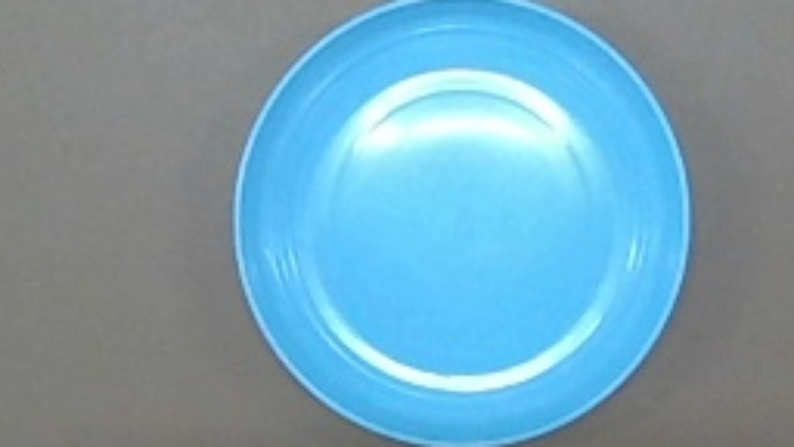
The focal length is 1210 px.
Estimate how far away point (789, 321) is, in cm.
55.0
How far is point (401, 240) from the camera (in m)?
0.540
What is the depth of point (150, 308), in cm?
55.1
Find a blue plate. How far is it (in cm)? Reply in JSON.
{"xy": [463, 178], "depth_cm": 53.8}
